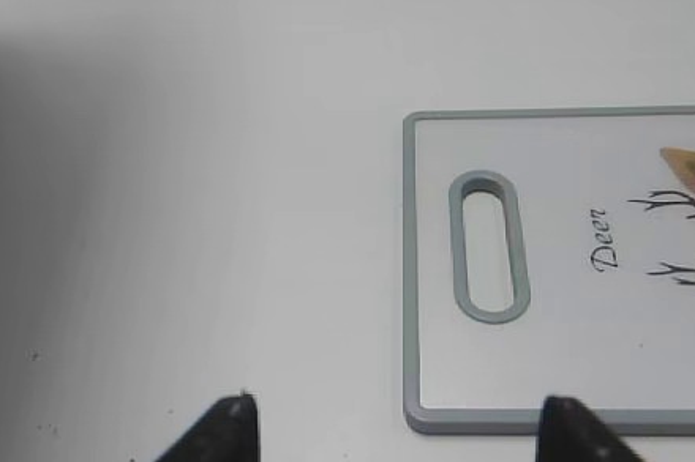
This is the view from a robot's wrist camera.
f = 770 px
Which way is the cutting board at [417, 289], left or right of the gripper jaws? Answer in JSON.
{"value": "right"}
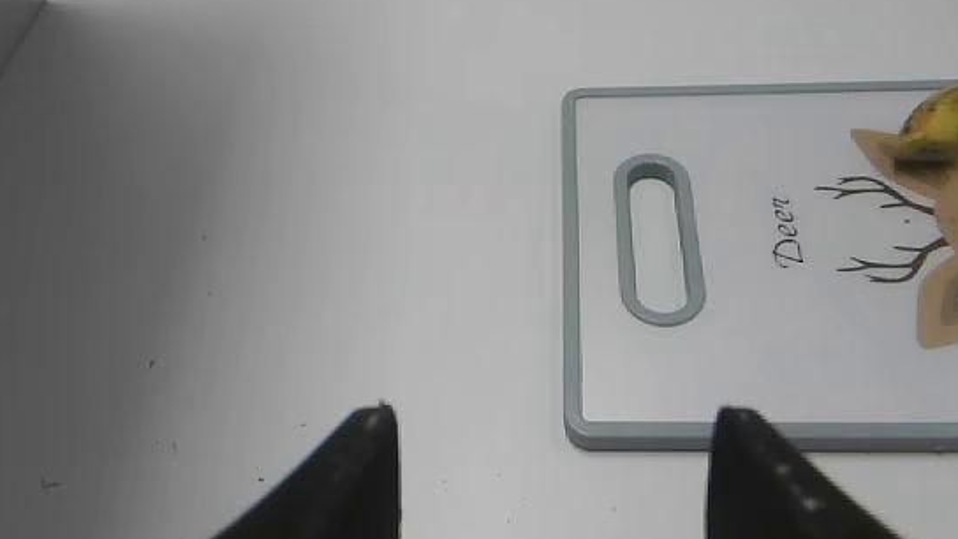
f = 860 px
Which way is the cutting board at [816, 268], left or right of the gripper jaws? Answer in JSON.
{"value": "right"}
